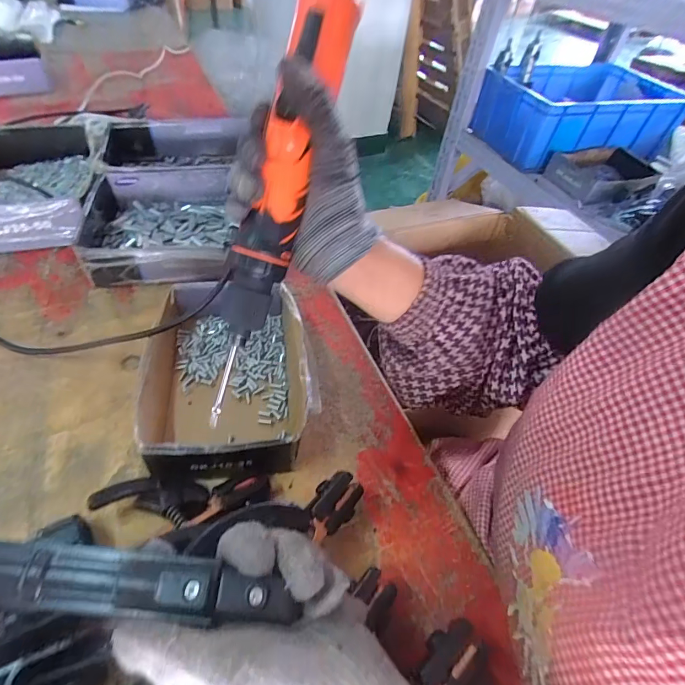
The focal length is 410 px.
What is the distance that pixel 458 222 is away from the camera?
79.7 cm

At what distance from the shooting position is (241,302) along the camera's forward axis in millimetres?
469

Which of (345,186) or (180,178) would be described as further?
(180,178)

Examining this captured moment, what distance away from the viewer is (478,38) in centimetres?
114.6

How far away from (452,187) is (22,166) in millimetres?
1368

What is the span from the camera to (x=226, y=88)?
2.40 meters

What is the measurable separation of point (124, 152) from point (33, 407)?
19.23 inches

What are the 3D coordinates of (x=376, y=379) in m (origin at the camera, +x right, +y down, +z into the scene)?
(0.036, 0.039, 0.438)

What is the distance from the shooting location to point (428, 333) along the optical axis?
320 mm

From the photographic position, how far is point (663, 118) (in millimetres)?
1216

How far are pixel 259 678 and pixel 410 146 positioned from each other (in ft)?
8.38

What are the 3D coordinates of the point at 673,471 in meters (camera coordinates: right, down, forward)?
(0.149, 0.058, 0.197)

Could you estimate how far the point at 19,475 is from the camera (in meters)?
0.34

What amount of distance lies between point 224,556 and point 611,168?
143.6 centimetres

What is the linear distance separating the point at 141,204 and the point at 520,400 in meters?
0.57

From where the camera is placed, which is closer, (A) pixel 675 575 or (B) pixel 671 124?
(A) pixel 675 575

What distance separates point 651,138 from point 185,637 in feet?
5.38

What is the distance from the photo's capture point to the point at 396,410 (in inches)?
16.27

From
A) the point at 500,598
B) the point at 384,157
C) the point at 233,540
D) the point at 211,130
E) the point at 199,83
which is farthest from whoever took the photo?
the point at 384,157

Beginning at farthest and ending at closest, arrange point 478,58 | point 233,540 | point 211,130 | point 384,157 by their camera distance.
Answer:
point 384,157 → point 478,58 → point 211,130 → point 233,540

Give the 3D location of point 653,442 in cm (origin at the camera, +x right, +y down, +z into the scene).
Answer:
(15.1, 4.8, 21.0)

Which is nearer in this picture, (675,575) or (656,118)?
(675,575)

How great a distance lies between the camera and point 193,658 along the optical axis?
0.19 metres
